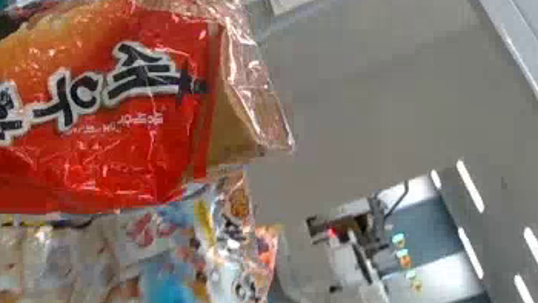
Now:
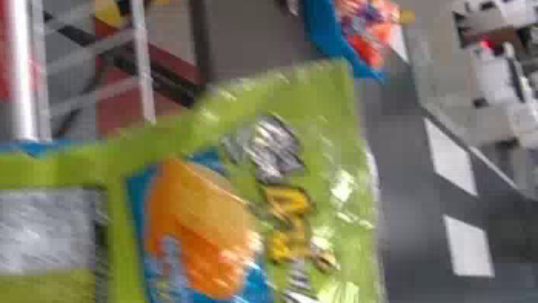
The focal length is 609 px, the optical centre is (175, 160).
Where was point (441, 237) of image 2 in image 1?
out of view
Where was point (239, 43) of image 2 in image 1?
hidden
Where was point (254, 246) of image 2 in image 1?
out of view
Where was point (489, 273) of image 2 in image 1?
out of view
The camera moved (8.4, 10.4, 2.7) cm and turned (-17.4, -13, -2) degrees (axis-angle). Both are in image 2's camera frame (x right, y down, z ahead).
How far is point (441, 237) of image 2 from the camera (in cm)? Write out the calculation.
Same point in image 1: out of view, so can't triangulate
Depth ≈ 500.1 cm
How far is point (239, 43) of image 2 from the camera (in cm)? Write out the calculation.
Same point in image 1: hidden, so can't triangulate
Depth ≈ 105.5 cm
